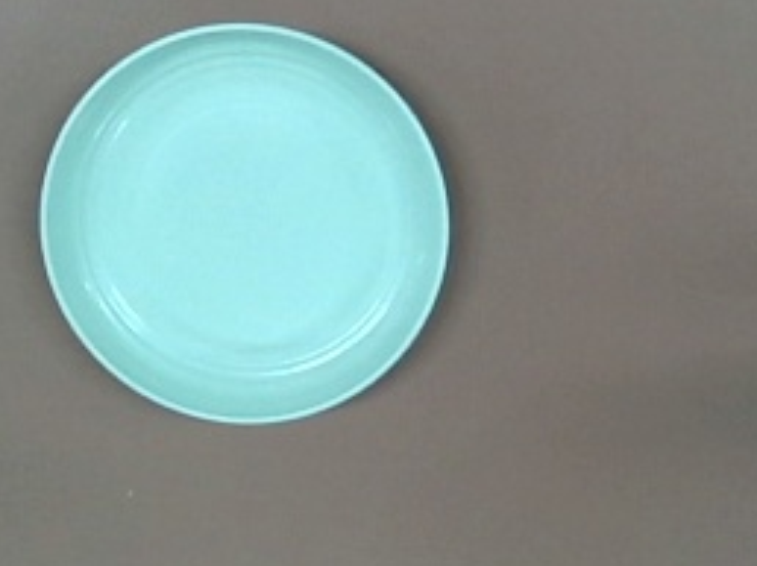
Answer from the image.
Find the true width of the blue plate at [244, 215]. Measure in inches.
7.8 inches
